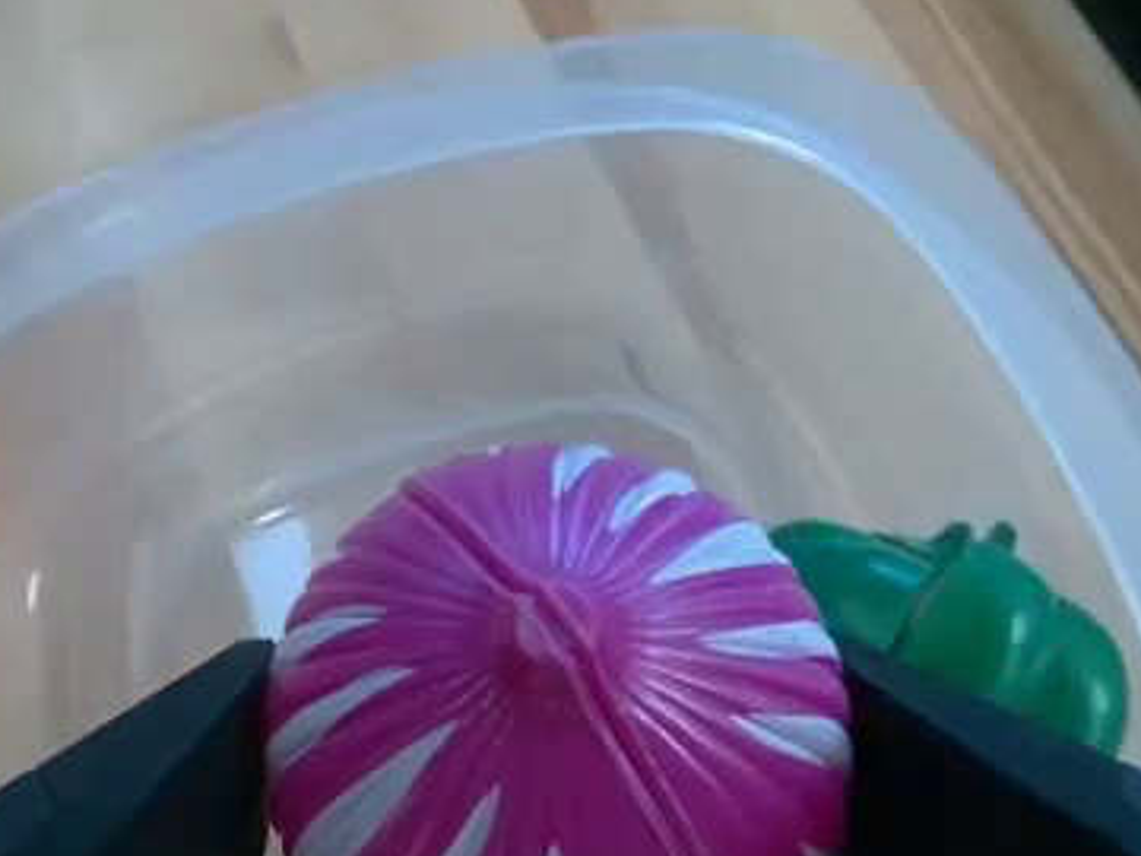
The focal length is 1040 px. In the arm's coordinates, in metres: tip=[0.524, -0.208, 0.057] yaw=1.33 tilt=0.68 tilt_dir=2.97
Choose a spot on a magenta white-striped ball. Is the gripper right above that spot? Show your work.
Magenta white-striped ball: pixel (559, 759)
Going straight down, the gripper lands at: (562, 689)
Gap right in the image ≈ -0.001 m
Gap up in the image ≈ -0.009 m
Image right, in the arm's axes = (cos(yaw), sin(yaw)) = (cos(1.33), sin(1.33)) = (0.238, 0.971)
Image up, in the arm's axes = (-sin(yaw), cos(yaw)) = (-0.971, 0.238)
Move = gap right × image right + gap up × image up = -0.001 × (0.238, 0.971) + (-0.009) × (-0.971, 0.238) = (0.009, -0.003) m
New position = tip + move = (0.524, -0.208) + (0.009, -0.003) = (0.533, -0.211) m
Length of the move = √(0.009² + (-0.003)²) = 0.009 m
Lined up (within 0.02 m)? 0.009 < 0.02, so yes
